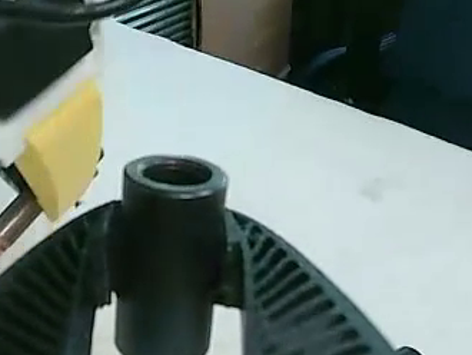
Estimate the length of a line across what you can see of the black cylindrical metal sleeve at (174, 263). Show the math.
Actual size ≈ 2.1 cm
Opposite edges: (111, 253), (221, 271)
Size in pixels = √((221 − 111)² + (271 − 253)²) = 111 px
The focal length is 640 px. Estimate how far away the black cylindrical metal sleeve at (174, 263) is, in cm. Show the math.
Depth = focal length × actual size / size in pixels = 640 × 2.1 / 111 = 12.1 cm
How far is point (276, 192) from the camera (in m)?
0.421
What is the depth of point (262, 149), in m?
0.469
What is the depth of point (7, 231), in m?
0.206
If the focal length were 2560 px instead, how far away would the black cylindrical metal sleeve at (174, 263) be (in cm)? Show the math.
Depth = focal length × actual size / size in pixels = 2560 × 2.1 / 111 = 48.4 cm
